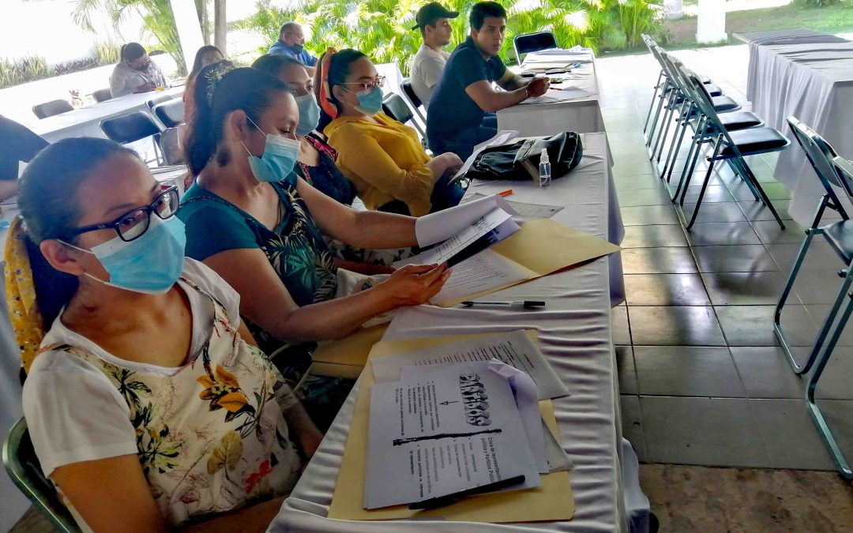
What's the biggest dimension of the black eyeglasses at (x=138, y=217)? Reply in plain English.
The overall length of the black eyeglasses at (x=138, y=217) works out to 17.6 cm.
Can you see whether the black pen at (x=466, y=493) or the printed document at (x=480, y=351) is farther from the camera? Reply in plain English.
Between the black pen at (x=466, y=493) and the printed document at (x=480, y=351), the more distant from the lens is the printed document.
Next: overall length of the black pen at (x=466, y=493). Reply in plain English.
From one end to the other, the black pen at (x=466, y=493) is roughly 14.1 cm.
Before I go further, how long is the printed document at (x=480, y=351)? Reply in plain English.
Lengthwise, the printed document at (x=480, y=351) comes in at around 26.7 cm.
